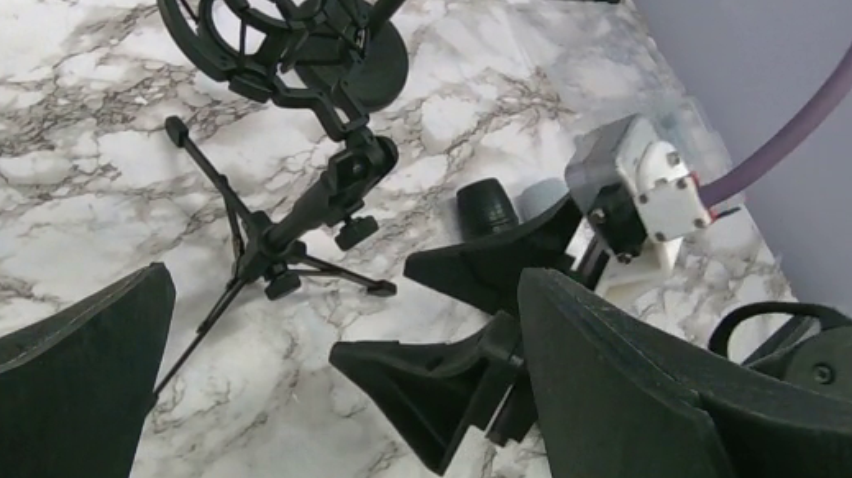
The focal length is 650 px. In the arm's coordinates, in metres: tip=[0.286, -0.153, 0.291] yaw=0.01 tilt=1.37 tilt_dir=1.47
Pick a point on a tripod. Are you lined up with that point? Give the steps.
Tripod: pixel (271, 255)
Spot straight below the gripper: (138, 430)
Error right in the picture ≈ 0.048 m
Error up in the picture ≈ 0.091 m
Picture right, in the arm's axes = (cos(yaw), sin(yaw)) = (cos(0.01), sin(0.01)) = (1.000, 0.010)
Picture up, in the arm's axes = (-sin(yaw), cos(yaw)) = (-0.010, 1.000)
Move = error right × picture right + error up × picture up = 0.048 × (1.000, 0.010) + 0.091 × (-0.010, 1.000) = (0.047, 0.091) m
Target = tip + move = (0.286, -0.153) + (0.047, 0.091) = (0.333, -0.062) m
Length of the move = √(0.047² + 0.091²) = 0.102 m
Lined up (within 0.02 m)? 0.102 ≥ 0.02, so no
